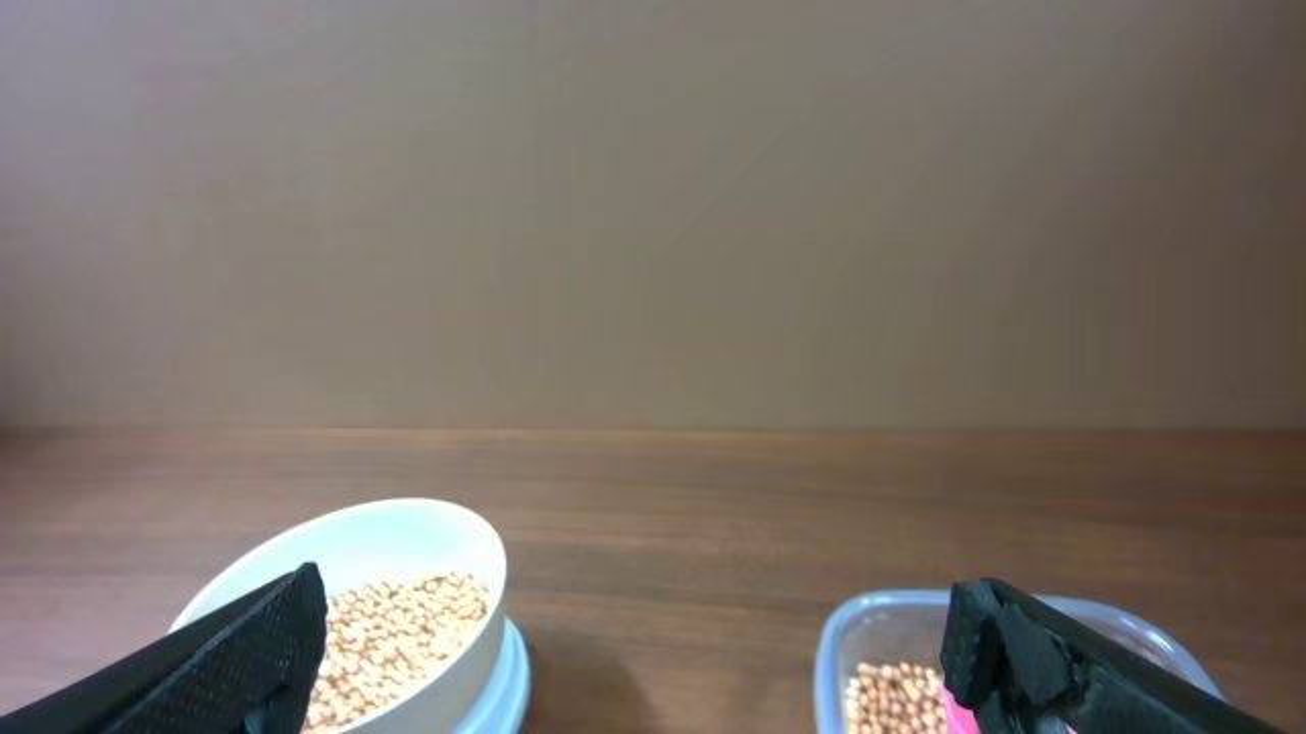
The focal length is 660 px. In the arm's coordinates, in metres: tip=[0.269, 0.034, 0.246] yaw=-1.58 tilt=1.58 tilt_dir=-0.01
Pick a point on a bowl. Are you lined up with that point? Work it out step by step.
Bowl: pixel (400, 541)
Going straight down, the gripper lands: below the image
Error right in the image ≈ -0.174 m
Error up in the image ≈ 0.257 m
Image right, in the arm's axes = (cos(yaw), sin(yaw)) = (cos(-1.58), sin(-1.58)) = (-0.009, -1.000)
Image up, in the arm's axes = (-sin(yaw), cos(yaw)) = (1.000, -0.009)
Move = error right × image right + error up × image up = -0.174 × (-0.009, -1.000) + 0.257 × (1.000, -0.009) = (0.259, 0.172) m
Target = tip + move = (0.269, 0.034) + (0.259, 0.172) = (0.528, 0.206) m
Distance to move = √(0.259² + 0.172²) = 0.311 m
Lined up (within 0.02 m)? 0.311 ≥ 0.02, so no
